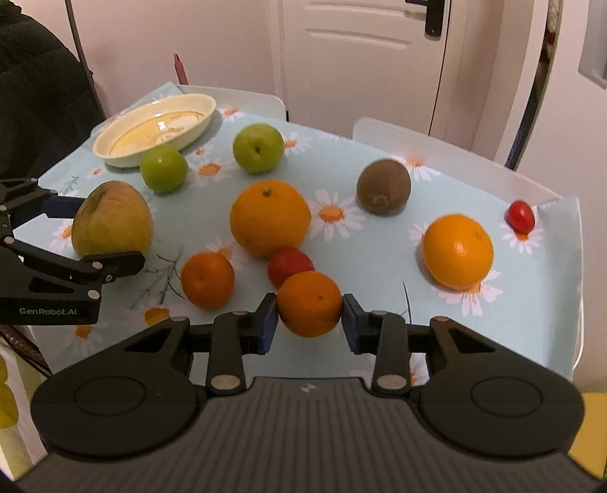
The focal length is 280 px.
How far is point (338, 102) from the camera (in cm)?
123.0
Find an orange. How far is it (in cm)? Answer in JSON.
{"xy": [270, 216], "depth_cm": 19.2}
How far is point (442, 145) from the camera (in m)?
0.273
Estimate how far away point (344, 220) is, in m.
0.247
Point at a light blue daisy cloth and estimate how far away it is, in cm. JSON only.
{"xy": [526, 305], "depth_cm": 17.9}
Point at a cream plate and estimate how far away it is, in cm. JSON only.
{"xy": [178, 120], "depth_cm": 39.7}
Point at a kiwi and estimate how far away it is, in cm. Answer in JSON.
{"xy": [384, 184], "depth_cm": 23.4}
